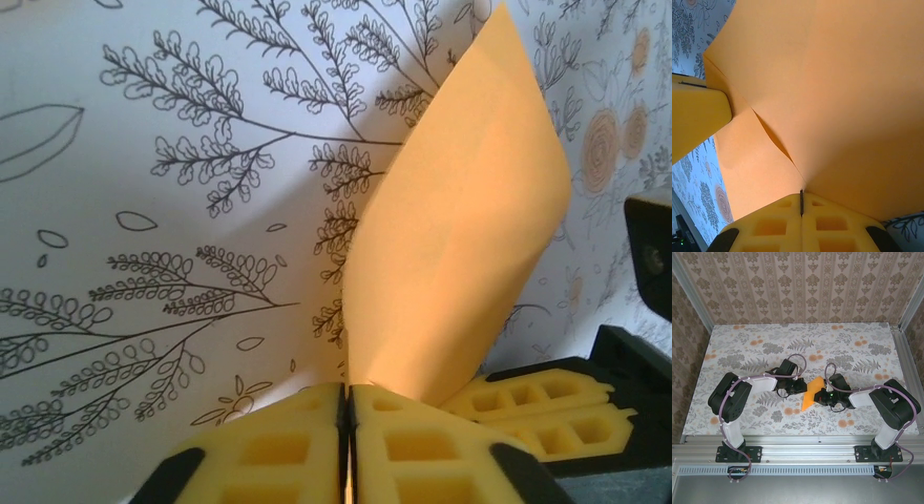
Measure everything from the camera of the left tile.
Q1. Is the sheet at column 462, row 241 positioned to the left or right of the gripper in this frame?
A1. right

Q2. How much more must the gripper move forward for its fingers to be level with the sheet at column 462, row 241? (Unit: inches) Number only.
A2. 1.9

